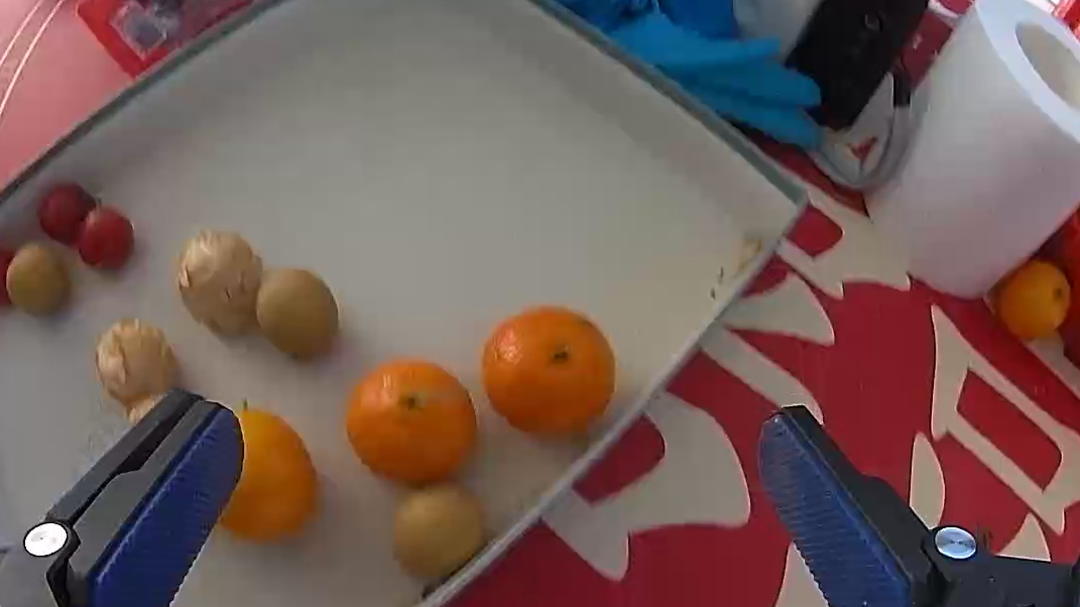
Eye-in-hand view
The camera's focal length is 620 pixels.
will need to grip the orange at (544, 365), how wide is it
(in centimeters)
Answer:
3.6 cm
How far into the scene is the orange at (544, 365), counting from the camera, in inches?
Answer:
6.3 in
